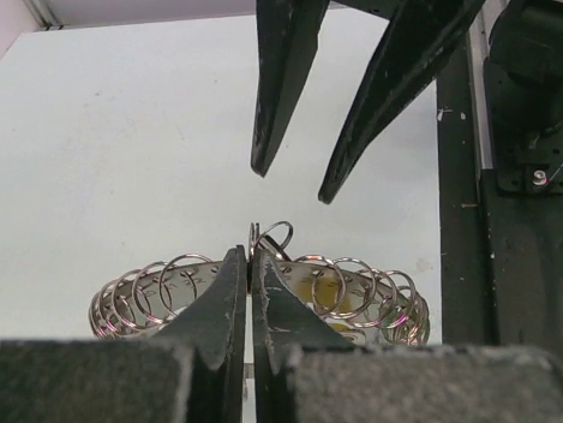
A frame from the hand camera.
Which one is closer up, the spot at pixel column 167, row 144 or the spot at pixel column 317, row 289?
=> The spot at pixel column 317, row 289.
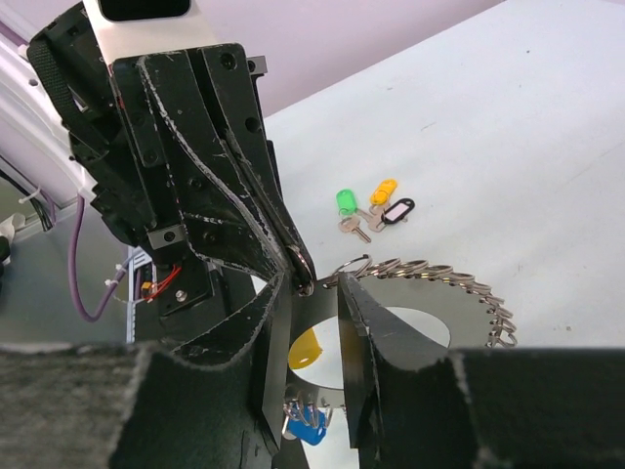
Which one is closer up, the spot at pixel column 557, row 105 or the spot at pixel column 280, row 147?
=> The spot at pixel column 557, row 105.
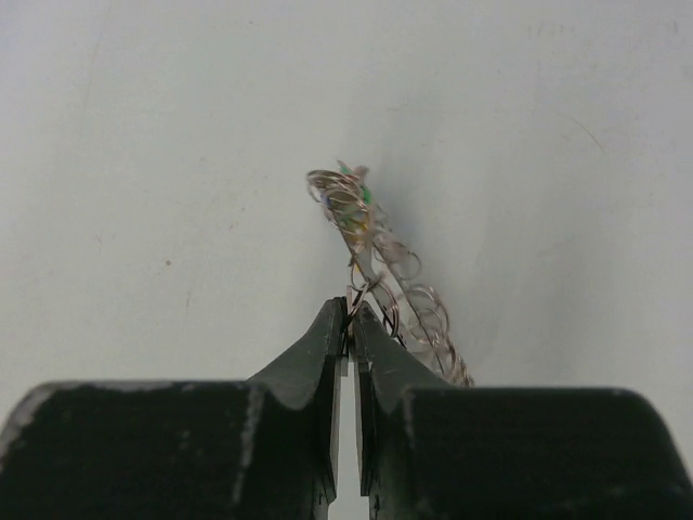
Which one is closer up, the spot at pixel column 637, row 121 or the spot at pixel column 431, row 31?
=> The spot at pixel column 637, row 121.
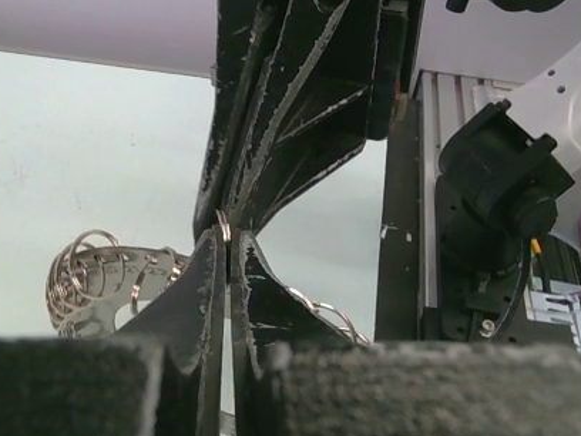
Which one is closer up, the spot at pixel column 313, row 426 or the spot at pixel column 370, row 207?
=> The spot at pixel column 313, row 426.
